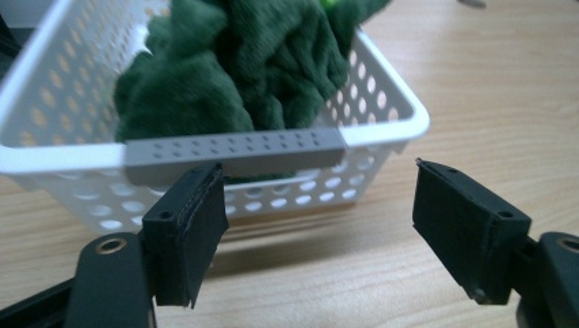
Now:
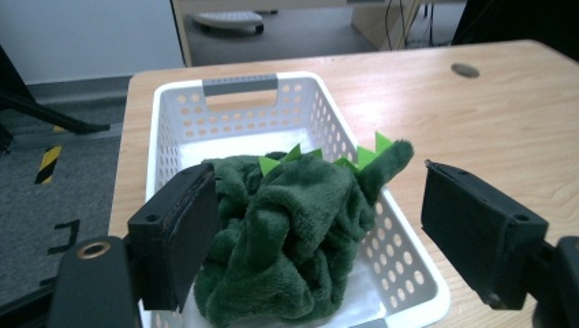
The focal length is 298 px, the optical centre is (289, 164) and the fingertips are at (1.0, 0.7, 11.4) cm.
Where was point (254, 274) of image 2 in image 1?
[171, 61]
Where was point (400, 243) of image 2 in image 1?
[374, 87]
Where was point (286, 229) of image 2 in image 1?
[221, 21]
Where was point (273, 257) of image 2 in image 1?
[199, 45]
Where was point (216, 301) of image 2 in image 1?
[126, 114]
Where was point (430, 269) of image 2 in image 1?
[408, 98]
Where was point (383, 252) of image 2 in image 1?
[351, 109]
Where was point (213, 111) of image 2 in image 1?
out of view
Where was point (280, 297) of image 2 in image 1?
[206, 104]
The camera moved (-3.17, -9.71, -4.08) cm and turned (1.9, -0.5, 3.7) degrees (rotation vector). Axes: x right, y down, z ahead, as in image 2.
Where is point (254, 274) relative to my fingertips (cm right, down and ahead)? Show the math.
Same point in image 1: (171, 61)
Lens distortion: small
Corrected for the turn = (171, 61) rotated by (-1.9, 0.5, -3.7) degrees = (169, 80)
Disparity in y = 80 - 274 = -194 px
Pixels from centre = 80 - 164 = -84 px
Depth = (focal length · move down - pixels from centre · move ahead) / disparity = (298 · (-9.71) - (-84) · (-4.08)) / (-194) = (-2893.58 - 342.72) / (-194) = -3236.3 / (-194) = 16.7 cm
Right of the camera = (x - centre x) · depth / focal length = (254 - 289) · 16.7 / 298 = -2.0 cm
Down from the camera = (y - centre y) · depth / focal length = (274 - 164) · 16.7 / 298 = 6.2 cm
From the fingertips = (right, down, depth) - fingertips = (-2.0, 6.2, 16.7) - (1.0, 0.7, 11.4) = (-3.0, 5.5, 5.3) cm
If I closed now, would that point be between the fingertips? no
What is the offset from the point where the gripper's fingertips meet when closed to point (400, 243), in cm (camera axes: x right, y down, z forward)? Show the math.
Same point in image 1: (374, 87)
Lens distortion: small
Corrected for the turn = (374, 87) rotated by (-1.9, 0.5, -3.7) degrees = (371, 92)
Disparity in y = 92 - 243 = -151 px
Pixels from centre = 92 - 164 = -72 px
Depth = (focal length · move down - pixels from centre · move ahead) / disparity = (298 · (-9.71) - (-72) · (-4.08)) / (-151) = (-2893.58 - 293.76) / (-151) = -3187.34 / (-151) = 21.1 cm
Right of the camera = (x - centre x) · depth / focal length = (400 - 289) · 21.1 / 298 = 7.9 cm
Down from the camera = (y - centre y) · depth / focal length = (243 - 164) · 21.1 / 298 = 5.6 cm
From the fingertips = (right, down, depth) - fingertips = (7.9, 5.6, 21.1) - (1.0, 0.7, 11.4) = (6.9, 4.9, 9.7) cm
If I closed now, would that point be between the fingertips? no
